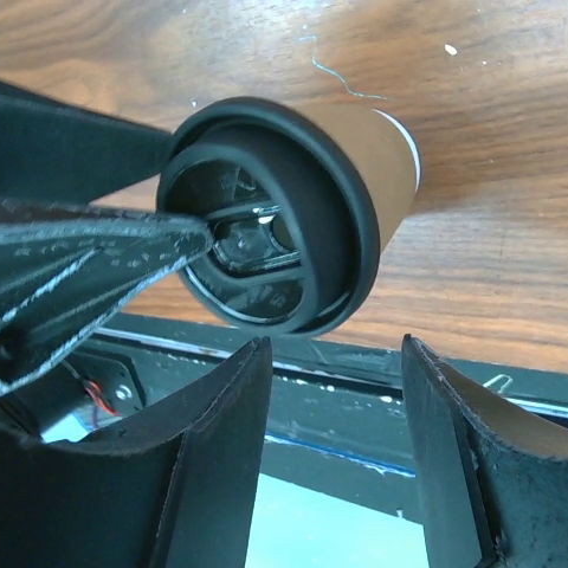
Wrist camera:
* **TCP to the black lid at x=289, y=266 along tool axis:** 0.9 in
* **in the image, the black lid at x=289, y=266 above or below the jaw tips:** above
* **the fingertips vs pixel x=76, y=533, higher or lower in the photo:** higher
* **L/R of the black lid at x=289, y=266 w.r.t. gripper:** left
